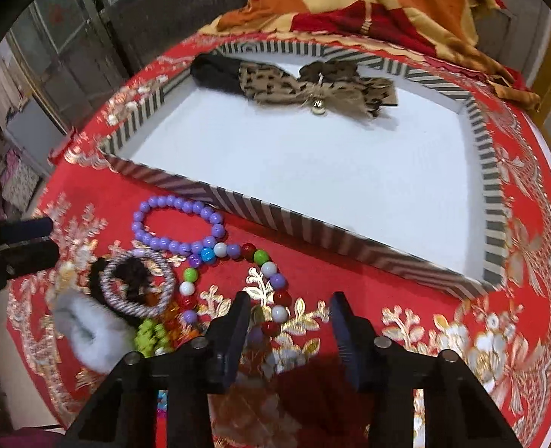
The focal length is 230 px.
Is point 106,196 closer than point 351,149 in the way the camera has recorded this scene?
No

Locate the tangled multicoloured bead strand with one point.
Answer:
(272, 273)

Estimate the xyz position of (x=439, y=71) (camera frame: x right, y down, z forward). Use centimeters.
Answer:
(26.3, -26.0, 24.9)

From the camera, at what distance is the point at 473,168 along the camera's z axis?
0.481 ft

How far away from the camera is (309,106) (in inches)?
7.98

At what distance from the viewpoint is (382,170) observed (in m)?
0.163

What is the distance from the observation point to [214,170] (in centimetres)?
18.2

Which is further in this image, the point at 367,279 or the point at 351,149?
the point at 351,149

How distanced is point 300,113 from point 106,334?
0.227 m

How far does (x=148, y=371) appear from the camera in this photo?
0.205 ft

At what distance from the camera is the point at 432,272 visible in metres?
0.098

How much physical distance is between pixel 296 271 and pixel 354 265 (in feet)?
0.120

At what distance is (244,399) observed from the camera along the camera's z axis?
107 millimetres

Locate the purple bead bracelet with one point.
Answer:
(178, 224)

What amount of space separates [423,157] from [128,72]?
136.2 centimetres

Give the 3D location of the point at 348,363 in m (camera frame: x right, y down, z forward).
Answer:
(0.028, 0.053, 0.074)

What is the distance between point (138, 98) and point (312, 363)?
0.417 metres

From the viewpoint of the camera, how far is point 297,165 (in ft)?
0.567

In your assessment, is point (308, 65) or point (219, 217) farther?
point (308, 65)
